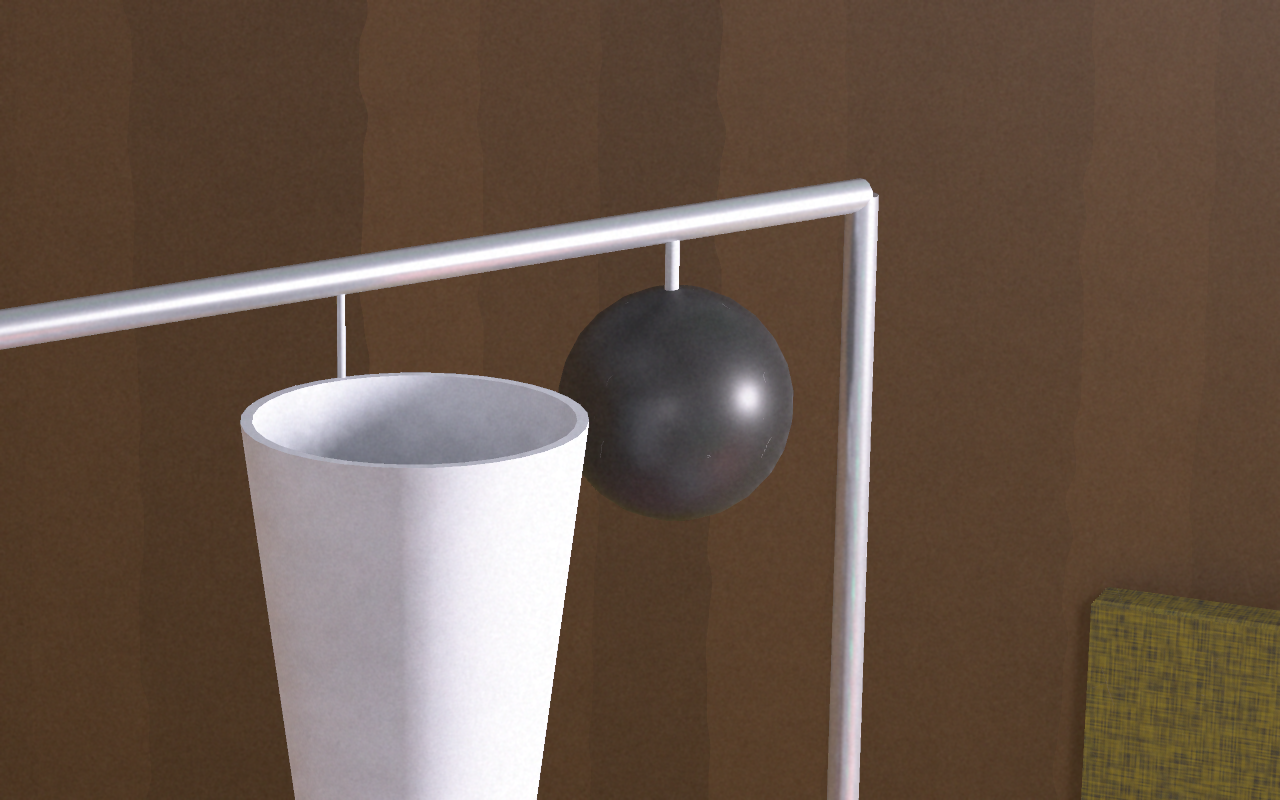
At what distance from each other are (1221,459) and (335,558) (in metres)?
2.720

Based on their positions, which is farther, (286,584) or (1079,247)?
(1079,247)

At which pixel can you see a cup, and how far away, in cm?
(415, 577), 84.6 cm

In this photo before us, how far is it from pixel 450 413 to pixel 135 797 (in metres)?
2.913

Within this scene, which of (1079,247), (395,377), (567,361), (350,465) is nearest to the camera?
(350,465)

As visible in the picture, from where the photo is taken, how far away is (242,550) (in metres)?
3.663

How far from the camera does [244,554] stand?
3.664 meters

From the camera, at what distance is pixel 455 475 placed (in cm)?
83.7

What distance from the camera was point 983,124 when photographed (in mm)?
3432

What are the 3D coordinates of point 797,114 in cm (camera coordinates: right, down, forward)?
(15.6, -28.4, 345.6)

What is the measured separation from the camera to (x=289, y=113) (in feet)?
11.580

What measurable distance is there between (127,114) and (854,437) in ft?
8.569

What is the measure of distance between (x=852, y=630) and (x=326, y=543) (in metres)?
0.243

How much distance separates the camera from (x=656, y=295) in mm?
972

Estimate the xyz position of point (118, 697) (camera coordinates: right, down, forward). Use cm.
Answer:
(-55.9, 31.9, 372.8)

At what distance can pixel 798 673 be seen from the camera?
3.612m

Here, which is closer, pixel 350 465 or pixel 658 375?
pixel 350 465

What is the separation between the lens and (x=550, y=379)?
3.565m
